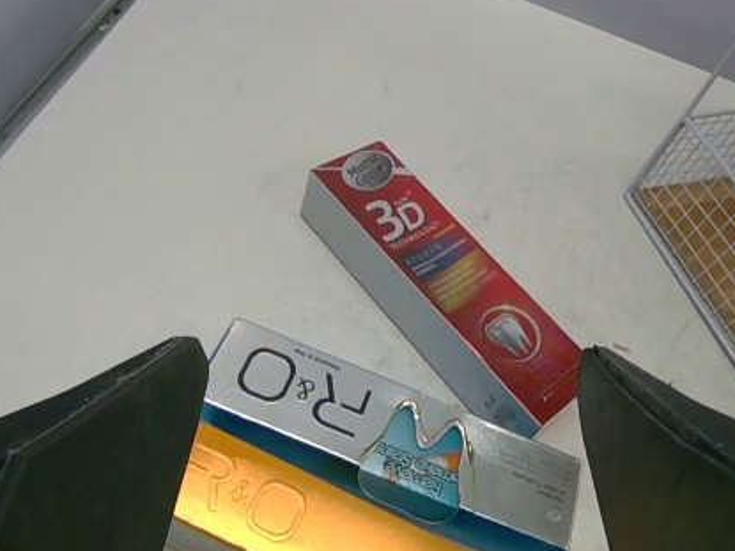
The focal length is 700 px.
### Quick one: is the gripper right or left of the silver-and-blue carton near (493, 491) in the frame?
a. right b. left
b. left

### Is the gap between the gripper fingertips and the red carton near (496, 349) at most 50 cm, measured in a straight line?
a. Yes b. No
a. Yes

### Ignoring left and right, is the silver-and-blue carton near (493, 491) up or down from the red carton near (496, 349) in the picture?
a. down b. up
a. down

